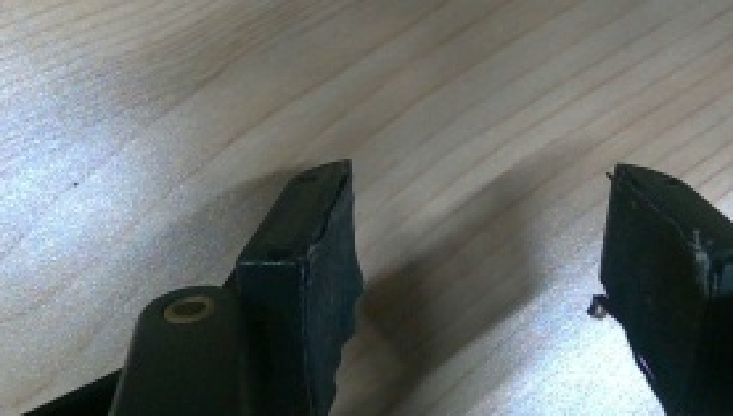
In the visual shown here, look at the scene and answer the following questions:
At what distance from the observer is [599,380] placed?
11.7 centimetres

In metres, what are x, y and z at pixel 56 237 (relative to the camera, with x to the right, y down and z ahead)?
(-0.059, 0.005, 0.117)

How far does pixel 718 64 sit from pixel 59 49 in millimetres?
148

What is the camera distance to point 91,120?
12.0cm

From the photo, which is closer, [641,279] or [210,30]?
[641,279]

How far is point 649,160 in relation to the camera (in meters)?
0.125

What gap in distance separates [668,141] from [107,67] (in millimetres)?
124

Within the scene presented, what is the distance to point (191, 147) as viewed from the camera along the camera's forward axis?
12.0 centimetres

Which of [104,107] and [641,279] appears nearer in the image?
[641,279]

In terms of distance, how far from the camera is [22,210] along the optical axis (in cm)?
11.7

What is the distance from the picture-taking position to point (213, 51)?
0.406ft

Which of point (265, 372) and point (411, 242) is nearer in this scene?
point (265, 372)

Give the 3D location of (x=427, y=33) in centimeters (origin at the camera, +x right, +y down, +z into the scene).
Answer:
(1.4, -3.9, 12.7)

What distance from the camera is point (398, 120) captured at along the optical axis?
12.4 centimetres

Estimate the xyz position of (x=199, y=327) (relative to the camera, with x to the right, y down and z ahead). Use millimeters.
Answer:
(-19, 14, 69)

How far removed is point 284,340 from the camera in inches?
2.93

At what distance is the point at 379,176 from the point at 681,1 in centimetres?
8.7

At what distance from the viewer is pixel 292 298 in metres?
0.073

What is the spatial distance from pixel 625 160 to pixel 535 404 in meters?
0.057

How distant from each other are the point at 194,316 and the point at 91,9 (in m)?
0.084

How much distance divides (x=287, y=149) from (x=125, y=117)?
3.3cm
